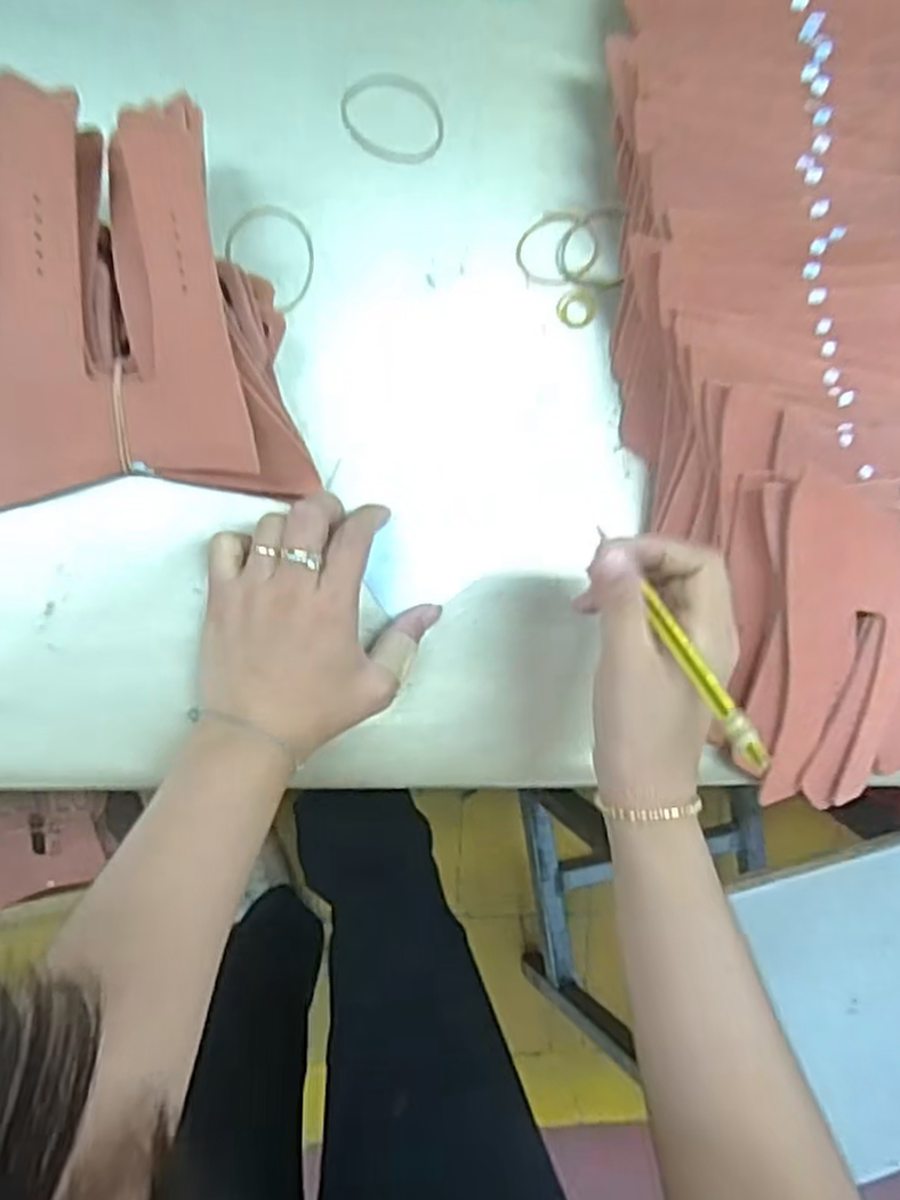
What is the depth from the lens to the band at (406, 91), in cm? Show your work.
Edge pixels: (340, 119), (444, 119)
Physical size across the line of sight ≈ 5.6 cm
Size in pixels = 444 − 340 = 104 px
Focal length ≈ 840 px
Depth = focal length × physical size / size in pixels = 840 × 5.6 / 104 = 45.2 cm
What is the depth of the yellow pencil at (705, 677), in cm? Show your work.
Edge pixels: (644, 582), (763, 774)
Physical size across the line of sight ≈ 9.8 cm
Size in pixels = √((763 − 644)² + (774 − 582)²) = 226 px
Depth = focal length × physical size / size in pixels = 840 × 9.8 / 226 = 36.4 cm
